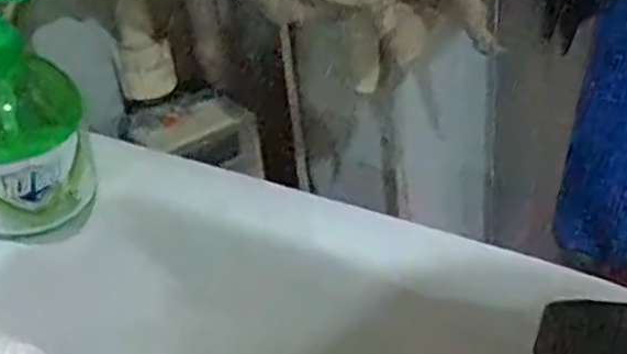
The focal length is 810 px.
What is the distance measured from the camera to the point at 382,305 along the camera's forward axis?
1.570ft

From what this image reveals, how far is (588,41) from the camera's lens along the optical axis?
476 mm

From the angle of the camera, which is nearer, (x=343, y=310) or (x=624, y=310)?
(x=624, y=310)

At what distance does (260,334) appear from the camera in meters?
0.554

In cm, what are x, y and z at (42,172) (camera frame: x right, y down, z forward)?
(-15.9, -0.3, 48.9)

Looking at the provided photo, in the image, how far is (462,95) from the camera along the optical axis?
1.872 ft

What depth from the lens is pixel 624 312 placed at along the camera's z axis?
0.271 m

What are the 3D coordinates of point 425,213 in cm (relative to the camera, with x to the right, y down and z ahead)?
(9.6, 3.2, 69.1)

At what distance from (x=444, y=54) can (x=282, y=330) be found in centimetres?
21.2

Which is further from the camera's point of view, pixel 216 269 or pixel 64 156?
pixel 216 269

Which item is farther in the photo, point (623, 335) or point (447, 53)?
point (447, 53)

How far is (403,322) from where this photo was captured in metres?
0.475

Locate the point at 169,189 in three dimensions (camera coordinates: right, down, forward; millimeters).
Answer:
(-95, 8, 546)

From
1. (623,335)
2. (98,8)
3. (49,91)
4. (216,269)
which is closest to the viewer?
(623,335)

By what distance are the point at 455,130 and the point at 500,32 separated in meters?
0.127

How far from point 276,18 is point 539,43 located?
0.540 ft

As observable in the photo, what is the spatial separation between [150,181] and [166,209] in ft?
0.078

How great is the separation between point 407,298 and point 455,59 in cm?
17.1

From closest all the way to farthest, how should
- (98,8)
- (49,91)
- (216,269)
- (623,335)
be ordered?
(623,335), (49,91), (216,269), (98,8)

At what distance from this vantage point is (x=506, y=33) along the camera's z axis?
0.493 meters

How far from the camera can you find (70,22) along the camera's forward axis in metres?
0.630

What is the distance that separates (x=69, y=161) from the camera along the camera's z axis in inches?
19.71

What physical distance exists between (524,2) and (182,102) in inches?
11.78
